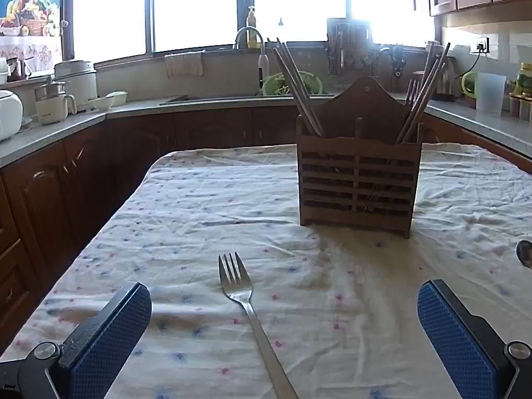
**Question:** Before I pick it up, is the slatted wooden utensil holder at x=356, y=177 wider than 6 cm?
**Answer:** yes

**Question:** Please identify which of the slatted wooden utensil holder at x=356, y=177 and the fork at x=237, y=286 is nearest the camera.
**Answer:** fork

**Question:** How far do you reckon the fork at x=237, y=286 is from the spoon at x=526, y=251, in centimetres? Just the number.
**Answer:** 33.5

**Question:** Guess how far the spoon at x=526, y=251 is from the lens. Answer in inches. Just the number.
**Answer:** 11.8

